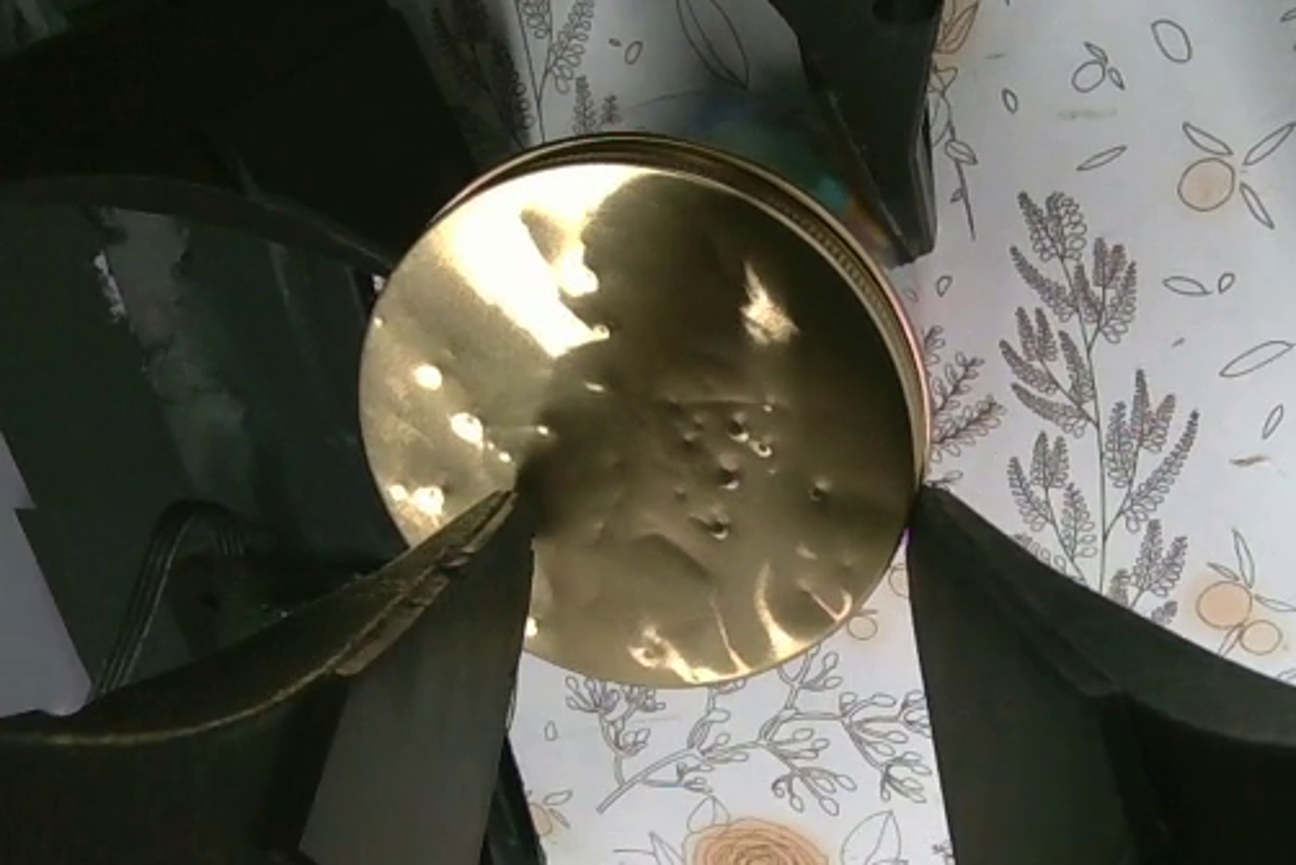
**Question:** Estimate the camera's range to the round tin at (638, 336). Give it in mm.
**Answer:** 137 mm.

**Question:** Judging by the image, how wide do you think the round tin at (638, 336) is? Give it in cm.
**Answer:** 8.0 cm.

